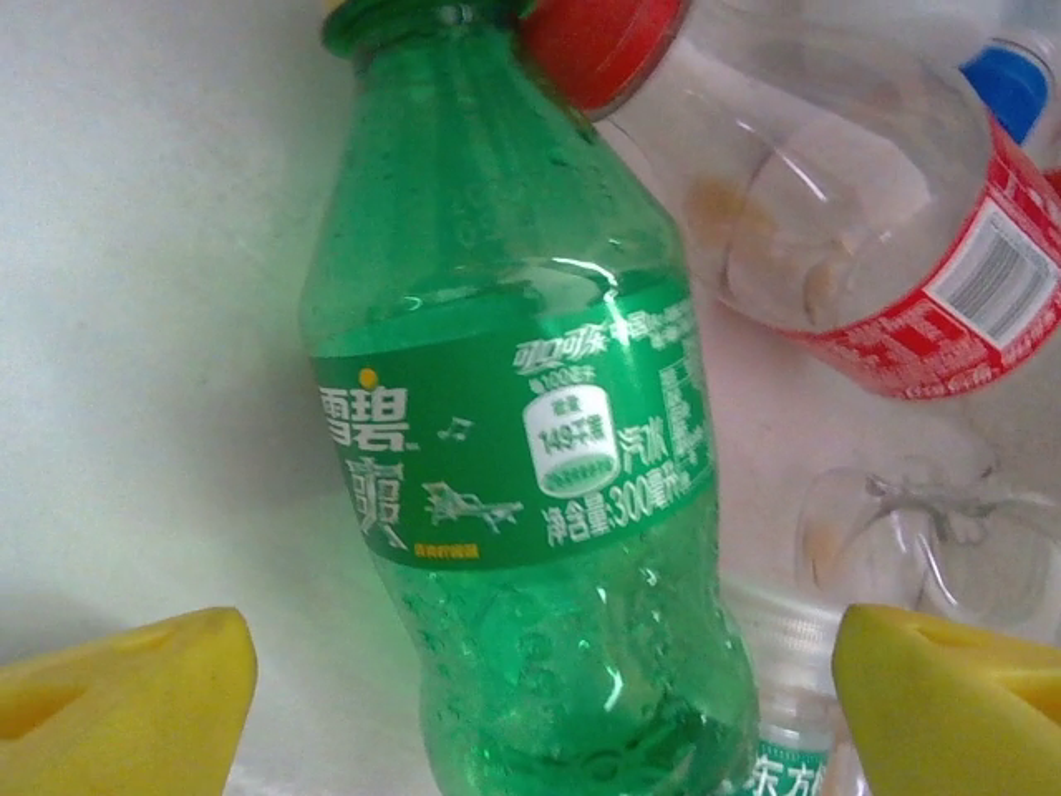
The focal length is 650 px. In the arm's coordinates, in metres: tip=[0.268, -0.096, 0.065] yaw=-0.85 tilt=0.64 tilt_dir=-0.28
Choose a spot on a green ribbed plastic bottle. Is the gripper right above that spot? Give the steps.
Green ribbed plastic bottle: at (514, 481)
Where the gripper would land: (542, 639)
Offset right in the picture ≈ -0.007 m
Offset up in the picture ≈ 0.026 m
Picture right, in the arm's axes = (cos(yaw), sin(yaw)) = (cos(-0.85), sin(-0.85)) = (0.660, -0.751)
Picture up, in the arm's axes = (-sin(yaw), cos(yaw)) = (0.751, 0.660)
Move = offset right × picture right + offset up × picture up = -0.007 × (0.660, -0.751) + 0.026 × (0.751, 0.660) = (0.015, 0.022) m
New position = tip + move = (0.268, -0.096) + (0.015, 0.022) = (0.283, -0.074) m
Distance to move = √(0.015² + 0.022²) = 0.027 m
Lined up (within 0.02 m)? 0.027 ≥ 0.02, so no
